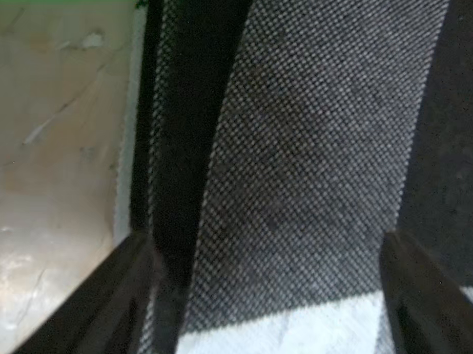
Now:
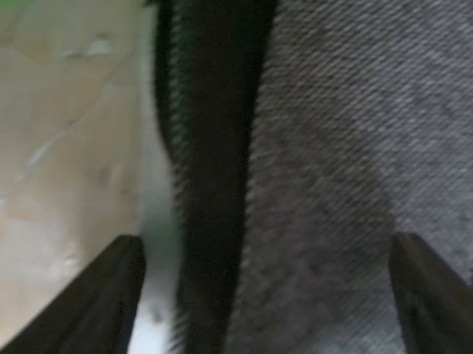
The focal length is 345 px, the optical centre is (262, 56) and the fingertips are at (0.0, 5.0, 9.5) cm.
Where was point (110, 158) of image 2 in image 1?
[99, 137]
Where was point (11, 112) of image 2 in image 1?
[9, 97]
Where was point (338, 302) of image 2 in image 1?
[292, 255]
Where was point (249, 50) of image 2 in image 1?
[223, 45]
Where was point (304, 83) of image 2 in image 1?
[267, 74]
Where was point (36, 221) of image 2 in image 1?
[29, 193]
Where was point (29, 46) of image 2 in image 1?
[30, 37]
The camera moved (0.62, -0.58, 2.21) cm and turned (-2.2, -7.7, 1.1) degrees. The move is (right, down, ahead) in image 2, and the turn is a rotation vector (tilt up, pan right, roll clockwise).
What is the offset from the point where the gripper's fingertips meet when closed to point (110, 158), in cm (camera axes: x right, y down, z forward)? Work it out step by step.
Match in image 1: (99, 137)
Lens distortion: small
With the camera's turn undone = (99, 137) rotated by (2.2, 7.7, -1.1) degrees = (155, 122)
Parallax in x = 155 − 110 = 45 px
Pixels from centre = 155 − 262 = -107 px
Depth = (focal length × move right − pixels from centre × move ahead) ÷ parallax = (345 × 0.62 − (-107) × 2.21) ÷ 45 = (213.9 − (-236.47)) ÷ 45 = 450.37 ÷ 45 = 10.0 cm
Right of the camera ≈ -4.4 cm
Down from the camera ≈ 2.8 cm
Offset = (right, down, depth) − fingertips = (-4.4, 2.8, 10.0) − (0.0, 5.0, 9.5) = (-4.4, -2.2, 0.5) cm
Would closing now pinch that exact spot? no
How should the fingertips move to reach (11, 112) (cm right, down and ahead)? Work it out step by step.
Match in image 1: (9, 97)
Lens distortion: small
With the camera's turn undone = (9, 97) rotated by (2.2, 7.7, -1.1) degrees = (76, 85)
Parallax in x = 76 − 11 = 65 px
Pixels from centre = 76 − 262 = -186 px
Depth = (focal length × move right − pixels from centre × move ahead) ÷ parallax = (345 × 0.62 − (-186) × 2.21) ÷ 65 = (213.9 − (-411.06)) ÷ 65 = 624.96 ÷ 65 = 9.6 cm
Right of the camera = (x − centre x) × depth ÷ focal length = (11 − 262) × 9.6 ÷ 345 = -7.0 cm
Down from the camera = (y − centre y) × depth ÷ focal length = (112 − 56) × 9.6 ÷ 345 = 1.6 cm
Offset = (right, down, depth) − fingertips = (-7.0, 1.6, 9.6) − (0.0, 5.0, 9.5) = (-7.0, -3.4, 0.1) cm
Would closing now pinch that exact spot? no
